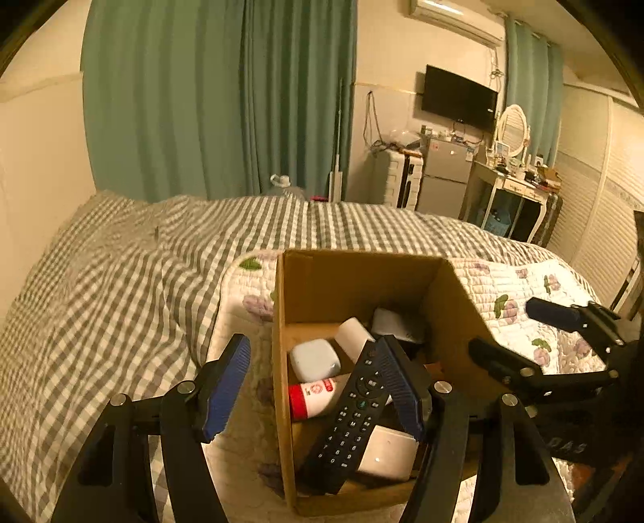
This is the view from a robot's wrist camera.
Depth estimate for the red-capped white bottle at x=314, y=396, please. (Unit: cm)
20.7 centimetres.
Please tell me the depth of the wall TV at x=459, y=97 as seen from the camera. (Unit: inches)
54.5 inches.
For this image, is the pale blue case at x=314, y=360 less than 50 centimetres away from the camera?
Yes.
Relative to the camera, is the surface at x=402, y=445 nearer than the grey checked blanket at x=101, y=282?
Yes.
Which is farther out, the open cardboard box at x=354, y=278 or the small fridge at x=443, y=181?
The small fridge.
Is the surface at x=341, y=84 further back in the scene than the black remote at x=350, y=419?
Yes.
